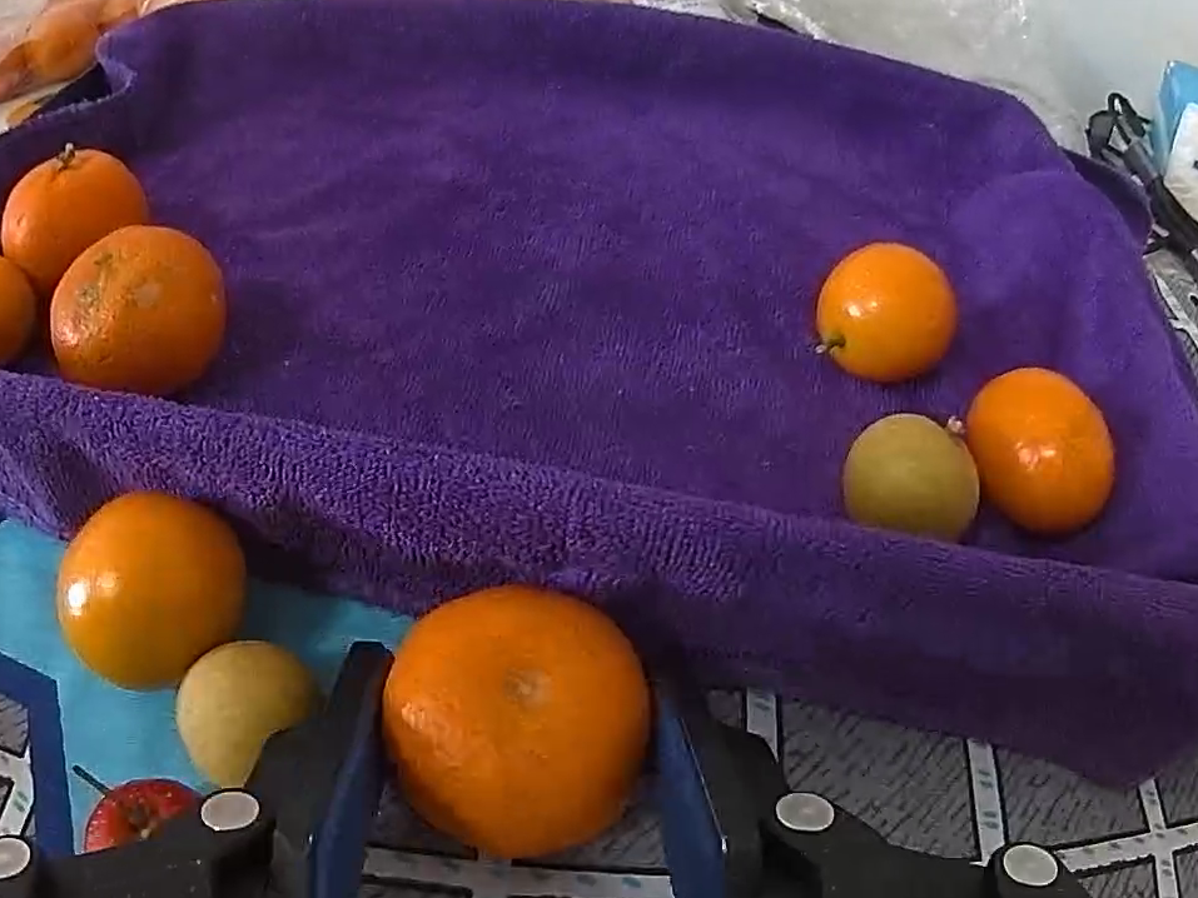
the small orange at (512, 693), width
Give it in mm. Answer in JSON. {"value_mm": 36}
I need the actual distance from the purple towel at (526, 253) to the big orange at (137, 315), not the on-screen one. Give it in mm. Answer in JSON. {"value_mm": 96}
